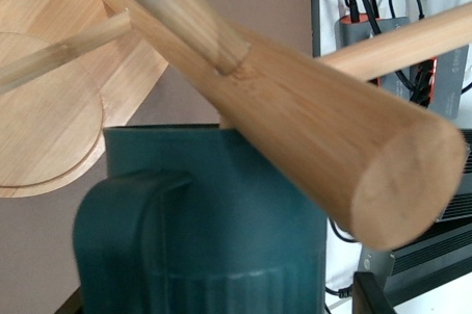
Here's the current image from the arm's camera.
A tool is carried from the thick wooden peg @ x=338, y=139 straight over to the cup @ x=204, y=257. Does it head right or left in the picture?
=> Left.
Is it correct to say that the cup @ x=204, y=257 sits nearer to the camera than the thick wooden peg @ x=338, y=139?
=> No.
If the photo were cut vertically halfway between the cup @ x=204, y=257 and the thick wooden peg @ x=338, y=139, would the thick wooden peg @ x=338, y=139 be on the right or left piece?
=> Right.
